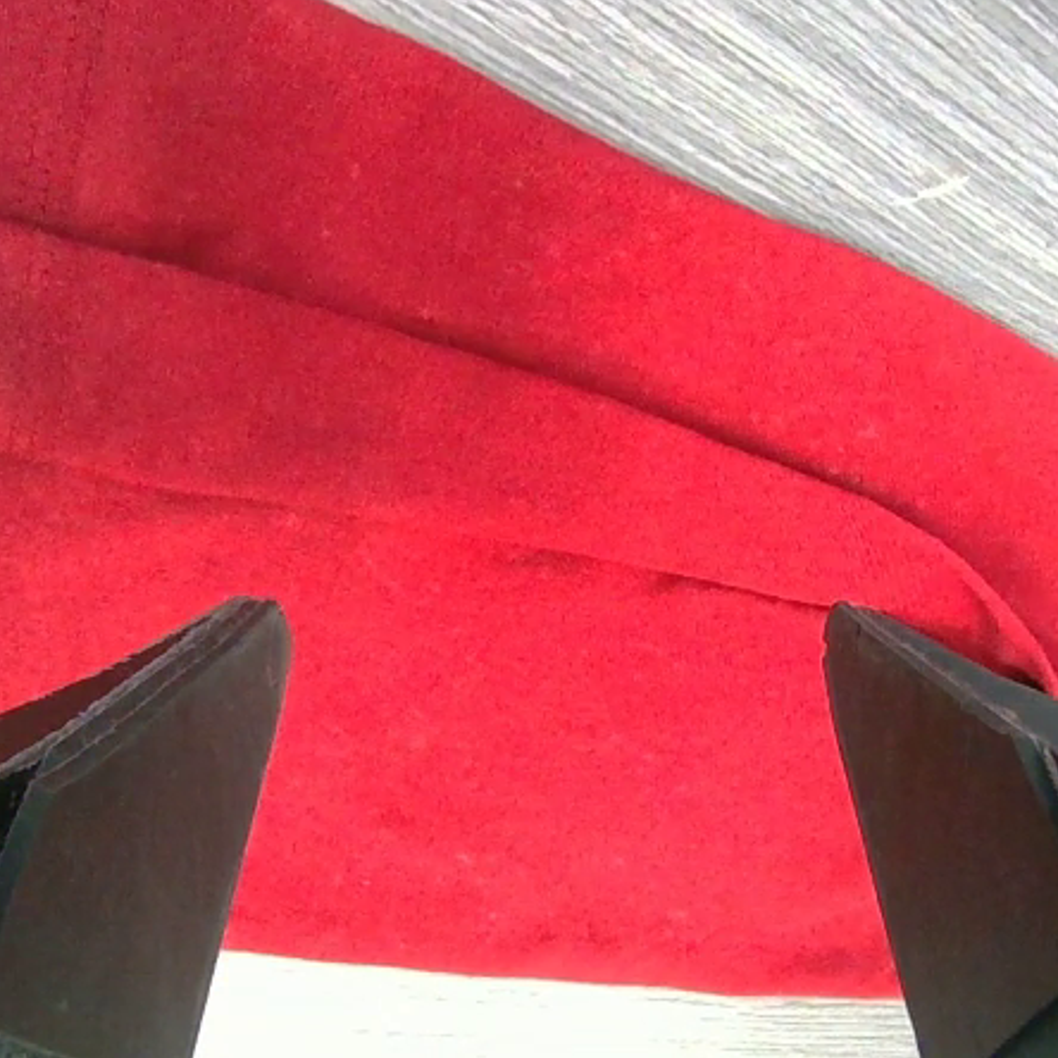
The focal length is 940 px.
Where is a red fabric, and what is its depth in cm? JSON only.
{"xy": [229, 299], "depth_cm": 17.4}
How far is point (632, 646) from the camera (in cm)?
24.3
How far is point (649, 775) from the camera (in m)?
0.263
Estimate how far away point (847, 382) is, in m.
0.245
